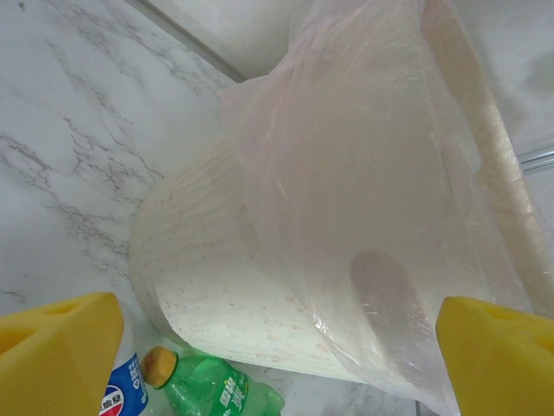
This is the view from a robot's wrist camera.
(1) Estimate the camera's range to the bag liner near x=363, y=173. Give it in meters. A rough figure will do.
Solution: 0.14
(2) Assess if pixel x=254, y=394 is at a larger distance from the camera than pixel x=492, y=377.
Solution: Yes.
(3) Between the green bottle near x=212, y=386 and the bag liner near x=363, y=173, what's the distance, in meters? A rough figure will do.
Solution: 0.26
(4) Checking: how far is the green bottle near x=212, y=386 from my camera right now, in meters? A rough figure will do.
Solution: 0.30
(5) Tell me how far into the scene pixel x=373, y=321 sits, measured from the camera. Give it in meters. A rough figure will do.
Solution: 0.15
